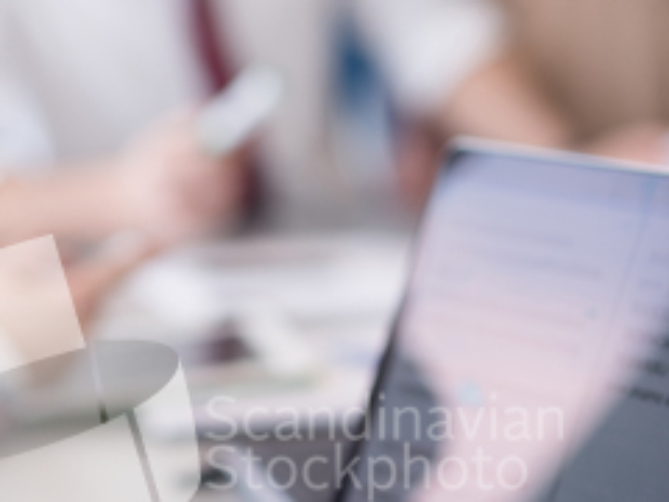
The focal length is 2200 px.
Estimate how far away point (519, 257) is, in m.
1.291
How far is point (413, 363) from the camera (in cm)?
132.2
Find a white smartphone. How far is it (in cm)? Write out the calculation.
Pixel: (241, 110)
Edges: (202, 149), (274, 71)
Span in pixels = sqrt((274 - 202)^2 + (149 - 71)^2) = 106 px
Real span: about 9.7 cm
Distance = focal length * real span / span in pixels = 2200 * 9.7 / 106 = 201.3 cm
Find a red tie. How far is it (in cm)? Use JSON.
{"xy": [199, 1], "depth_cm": 230.2}
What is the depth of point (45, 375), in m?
1.504
